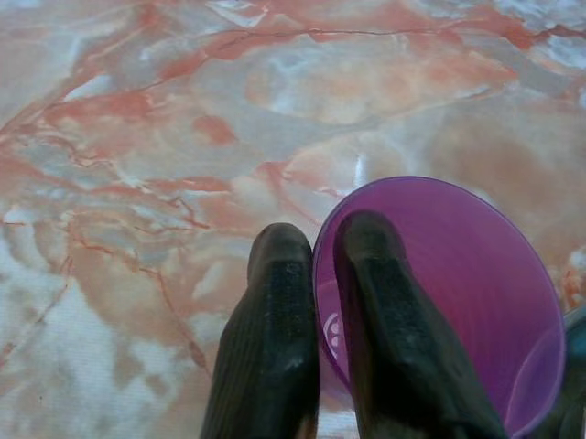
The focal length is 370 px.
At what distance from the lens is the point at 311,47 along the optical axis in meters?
0.272

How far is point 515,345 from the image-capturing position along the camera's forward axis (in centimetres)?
11.5

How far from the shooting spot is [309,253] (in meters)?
0.088

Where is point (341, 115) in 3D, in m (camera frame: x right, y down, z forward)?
(0.031, -0.069, 0.245)

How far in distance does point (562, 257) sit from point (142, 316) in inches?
9.22

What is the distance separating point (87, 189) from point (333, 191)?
0.445 feet

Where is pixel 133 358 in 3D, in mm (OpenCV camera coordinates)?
(-72, 62, 164)

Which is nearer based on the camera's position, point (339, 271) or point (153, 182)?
point (339, 271)

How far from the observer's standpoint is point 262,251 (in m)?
0.093

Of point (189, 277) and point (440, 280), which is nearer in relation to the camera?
point (440, 280)

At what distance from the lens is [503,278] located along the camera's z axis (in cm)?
12.5

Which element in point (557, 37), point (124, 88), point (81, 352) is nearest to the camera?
point (81, 352)

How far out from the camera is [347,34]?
28.4cm

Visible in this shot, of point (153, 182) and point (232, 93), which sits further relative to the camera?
point (232, 93)

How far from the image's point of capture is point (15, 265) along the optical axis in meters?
0.176

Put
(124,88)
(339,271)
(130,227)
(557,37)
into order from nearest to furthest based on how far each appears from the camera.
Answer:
(339,271)
(130,227)
(124,88)
(557,37)

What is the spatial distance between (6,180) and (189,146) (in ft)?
0.314

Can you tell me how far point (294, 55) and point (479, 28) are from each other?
0.549ft

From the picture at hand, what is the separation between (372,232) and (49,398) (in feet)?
0.505

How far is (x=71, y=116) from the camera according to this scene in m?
0.219

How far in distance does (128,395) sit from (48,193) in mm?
113

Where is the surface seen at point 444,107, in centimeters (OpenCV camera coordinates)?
(10.6, -7.9, 26.1)

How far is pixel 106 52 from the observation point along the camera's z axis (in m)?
0.245
